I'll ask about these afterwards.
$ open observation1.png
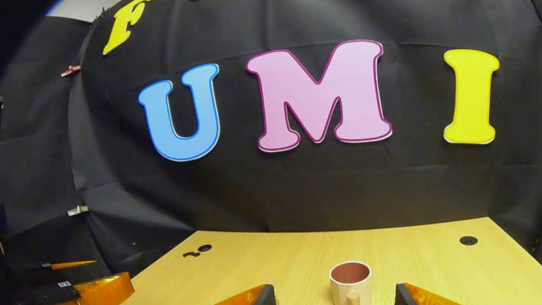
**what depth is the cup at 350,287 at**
Approx. 31.4 centimeters.

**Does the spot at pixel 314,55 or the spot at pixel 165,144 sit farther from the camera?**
The spot at pixel 165,144.

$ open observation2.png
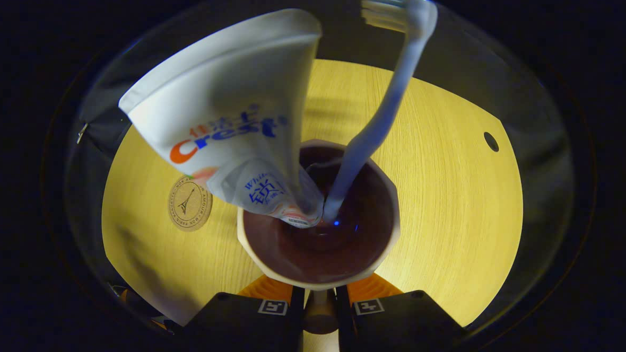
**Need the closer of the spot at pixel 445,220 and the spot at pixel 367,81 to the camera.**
The spot at pixel 445,220.

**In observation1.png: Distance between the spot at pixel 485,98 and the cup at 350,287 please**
Approx. 64.4 centimeters.

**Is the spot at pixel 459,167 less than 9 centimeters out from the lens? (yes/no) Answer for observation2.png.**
No.

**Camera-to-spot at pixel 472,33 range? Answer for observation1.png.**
Approx. 41.5 centimeters.

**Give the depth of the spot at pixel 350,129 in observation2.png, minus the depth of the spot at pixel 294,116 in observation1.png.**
-40.5 centimeters.

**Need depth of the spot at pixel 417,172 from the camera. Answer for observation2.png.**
Approx. 19.5 centimeters.

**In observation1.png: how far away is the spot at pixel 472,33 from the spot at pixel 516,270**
Approx. 71.1 centimeters.

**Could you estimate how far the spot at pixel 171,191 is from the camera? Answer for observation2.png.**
Approx. 20.3 centimeters.

